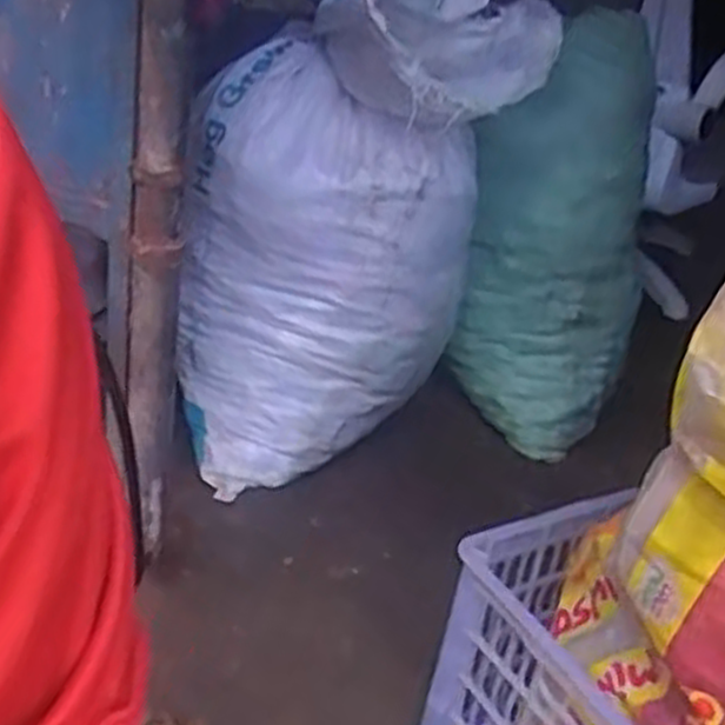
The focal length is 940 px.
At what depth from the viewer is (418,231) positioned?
1084mm

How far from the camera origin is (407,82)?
0.900 metres

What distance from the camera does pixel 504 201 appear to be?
1.205 metres

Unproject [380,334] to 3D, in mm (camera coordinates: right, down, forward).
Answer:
(22, -34, 1143)

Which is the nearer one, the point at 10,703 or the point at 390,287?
the point at 10,703

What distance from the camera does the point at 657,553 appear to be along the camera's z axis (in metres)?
0.562

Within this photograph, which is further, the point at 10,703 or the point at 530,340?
the point at 530,340

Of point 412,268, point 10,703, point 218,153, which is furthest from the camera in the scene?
point 412,268

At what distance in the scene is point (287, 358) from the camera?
112.5 centimetres

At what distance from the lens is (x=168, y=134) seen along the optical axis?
27.70 inches

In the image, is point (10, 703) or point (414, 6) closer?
point (10, 703)

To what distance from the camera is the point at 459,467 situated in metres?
1.304

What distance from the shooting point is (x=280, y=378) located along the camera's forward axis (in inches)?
44.70

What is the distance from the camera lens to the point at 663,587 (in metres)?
0.567

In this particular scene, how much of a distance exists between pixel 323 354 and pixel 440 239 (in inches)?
7.71

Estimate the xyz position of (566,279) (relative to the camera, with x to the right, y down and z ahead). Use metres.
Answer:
(0.266, -0.109, 1.240)

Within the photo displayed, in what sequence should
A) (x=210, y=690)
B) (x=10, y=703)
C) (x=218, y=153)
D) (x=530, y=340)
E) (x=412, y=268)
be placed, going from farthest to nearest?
(x=530, y=340), (x=412, y=268), (x=218, y=153), (x=210, y=690), (x=10, y=703)

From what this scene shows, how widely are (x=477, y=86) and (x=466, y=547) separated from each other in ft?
1.796

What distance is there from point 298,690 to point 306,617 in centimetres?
9.0

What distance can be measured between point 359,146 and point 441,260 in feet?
0.685

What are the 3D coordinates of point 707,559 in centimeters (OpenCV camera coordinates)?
(18.9, 10.7, 53.2)

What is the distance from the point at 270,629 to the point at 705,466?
630 millimetres

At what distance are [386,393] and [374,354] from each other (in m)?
0.097
